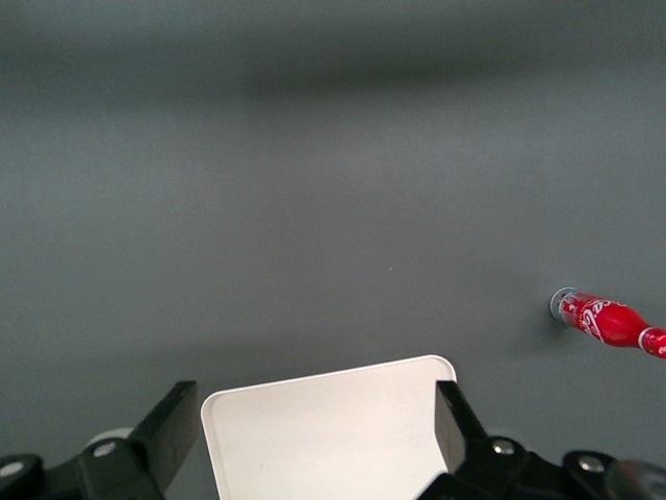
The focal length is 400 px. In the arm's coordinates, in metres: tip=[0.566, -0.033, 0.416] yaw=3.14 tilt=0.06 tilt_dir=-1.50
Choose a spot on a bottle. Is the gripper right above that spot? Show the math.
Bottle: at (614, 323)
Going straight down, the gripper lands at: (334, 267)
Gap right in the picture ≈ 0.319 m
Gap up in the picture ≈ -0.057 m
Picture right, in the arm's axes = (cos(yaw), sin(yaw)) = (cos(3.14), sin(3.14)) = (-1.000, 0.002)
Picture up, in the arm's axes = (-sin(yaw), cos(yaw)) = (-0.002, -1.000)
Move = gap right × picture right + gap up × picture up = 0.319 × (-1.000, 0.002) + (-0.057) × (-0.002, -1.000) = (-0.319, 0.058) m
Target = tip + move = (0.566, -0.033) + (-0.319, 0.058) = (0.247, 0.025) m
Length of the move = √((-0.319)² + 0.058²) = 0.324 m
Lined up (within 0.02 m)? 0.324 ≥ 0.02, so no
